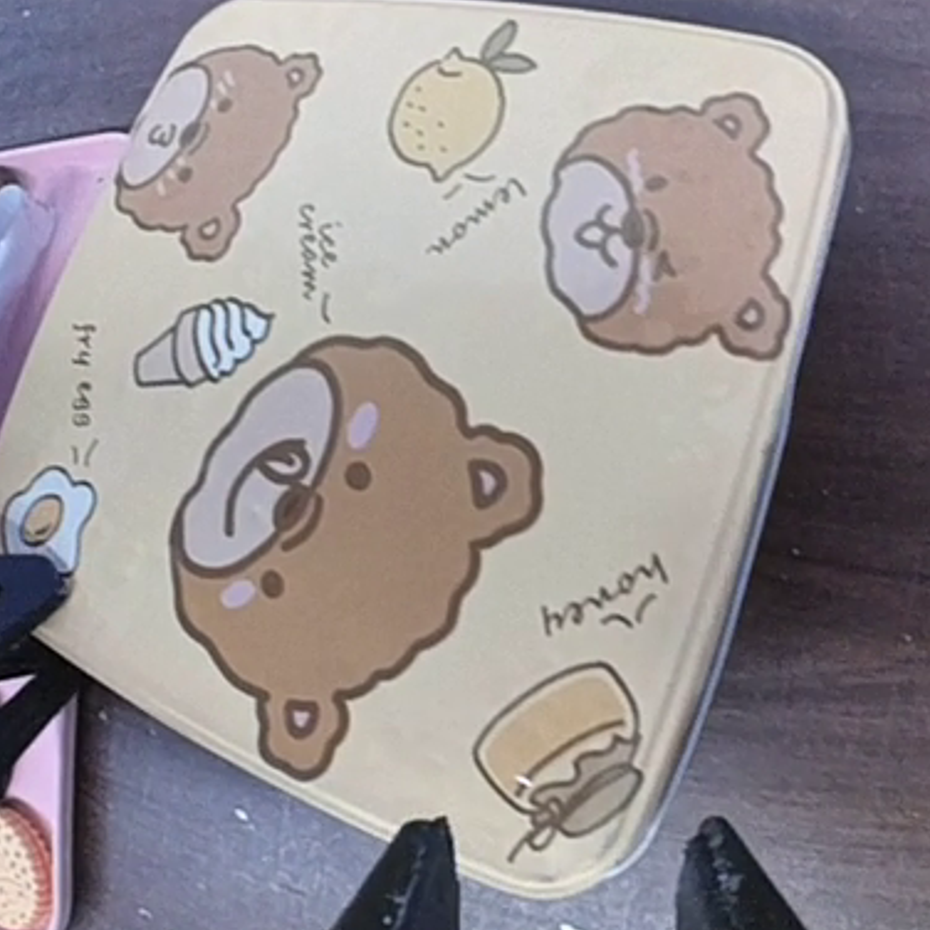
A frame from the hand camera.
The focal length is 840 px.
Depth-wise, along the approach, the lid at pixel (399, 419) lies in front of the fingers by 3.5 inches.
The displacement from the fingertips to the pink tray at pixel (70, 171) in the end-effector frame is 7.6 inches to the left, 2.3 inches up and 9.4 inches forward.
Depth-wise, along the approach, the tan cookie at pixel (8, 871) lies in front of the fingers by 2.9 inches.
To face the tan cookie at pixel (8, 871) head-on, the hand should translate 7.6 inches to the left and 5.9 inches down.
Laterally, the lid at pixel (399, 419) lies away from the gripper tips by 1.3 inches to the left.
